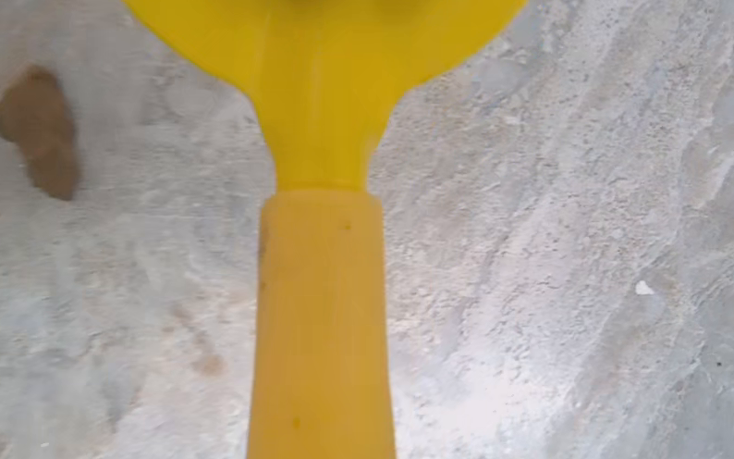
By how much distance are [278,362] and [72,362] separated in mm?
178

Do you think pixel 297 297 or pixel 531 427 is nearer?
pixel 297 297

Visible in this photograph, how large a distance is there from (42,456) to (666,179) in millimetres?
254

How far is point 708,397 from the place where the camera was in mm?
249

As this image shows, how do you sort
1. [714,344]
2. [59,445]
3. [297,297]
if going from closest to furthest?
1. [297,297]
2. [59,445]
3. [714,344]

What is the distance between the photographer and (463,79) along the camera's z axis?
0.771 ft

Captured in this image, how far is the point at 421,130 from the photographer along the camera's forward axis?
0.23 metres

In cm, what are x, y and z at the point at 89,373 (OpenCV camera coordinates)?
(-10.4, 5.0, 22.2)

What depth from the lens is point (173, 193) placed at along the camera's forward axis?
223 millimetres

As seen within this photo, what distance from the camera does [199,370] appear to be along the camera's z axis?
0.23 m

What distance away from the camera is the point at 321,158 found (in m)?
0.09

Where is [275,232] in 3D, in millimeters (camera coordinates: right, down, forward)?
(-13, 1, 84)

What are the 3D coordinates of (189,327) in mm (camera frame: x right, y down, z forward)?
(-67, 35, 226)

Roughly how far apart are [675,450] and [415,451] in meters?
0.10

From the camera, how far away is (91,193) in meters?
0.22

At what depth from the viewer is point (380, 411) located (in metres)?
0.08

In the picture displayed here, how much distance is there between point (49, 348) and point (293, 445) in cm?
18.5

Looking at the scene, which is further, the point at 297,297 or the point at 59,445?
the point at 59,445

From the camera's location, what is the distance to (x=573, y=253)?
0.792 ft

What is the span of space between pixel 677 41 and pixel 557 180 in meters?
0.07

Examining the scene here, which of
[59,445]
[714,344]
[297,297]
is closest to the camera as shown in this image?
[297,297]

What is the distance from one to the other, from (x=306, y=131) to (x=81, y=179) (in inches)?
6.33
